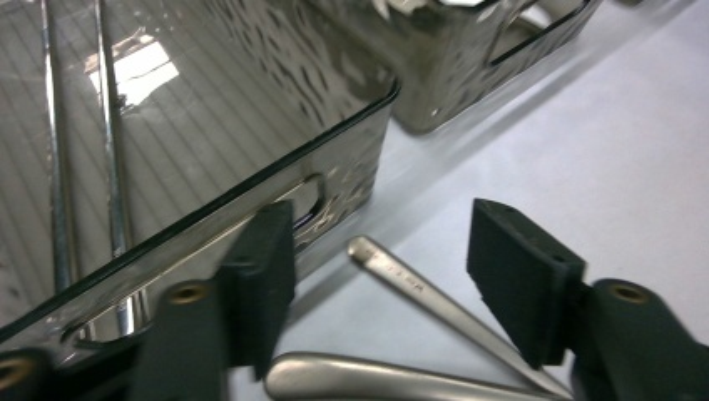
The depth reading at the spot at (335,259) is 16.4 cm.
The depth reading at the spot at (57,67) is 20.6 cm.
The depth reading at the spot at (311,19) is 13.4 cm.
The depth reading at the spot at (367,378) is 14.2 cm.
